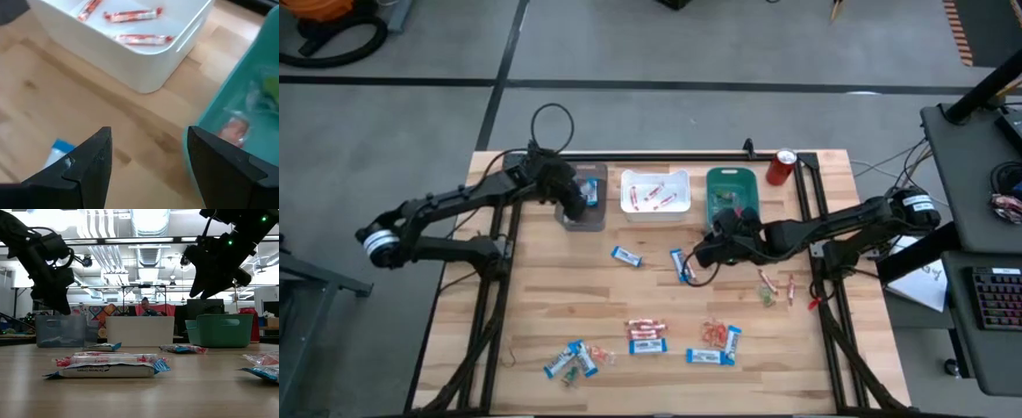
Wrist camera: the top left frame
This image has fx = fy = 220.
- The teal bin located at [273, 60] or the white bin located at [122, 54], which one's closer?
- The white bin.
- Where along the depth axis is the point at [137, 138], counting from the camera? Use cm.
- 23.4 cm.
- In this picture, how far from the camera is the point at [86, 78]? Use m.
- 0.269 m.
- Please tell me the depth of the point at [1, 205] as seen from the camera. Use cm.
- 3.4 cm.
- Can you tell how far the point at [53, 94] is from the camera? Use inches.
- 10.2 in.
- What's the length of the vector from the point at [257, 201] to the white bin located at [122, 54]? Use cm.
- 16.6 cm.
